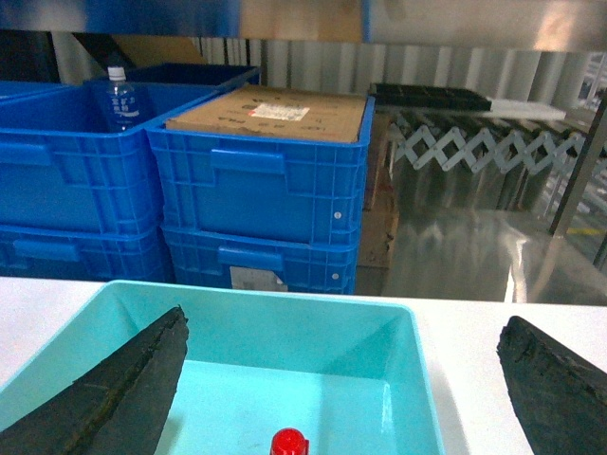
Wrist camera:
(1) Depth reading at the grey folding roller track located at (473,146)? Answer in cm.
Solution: 142 cm
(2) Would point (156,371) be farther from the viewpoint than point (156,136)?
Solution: No
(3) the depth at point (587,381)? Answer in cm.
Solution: 7 cm
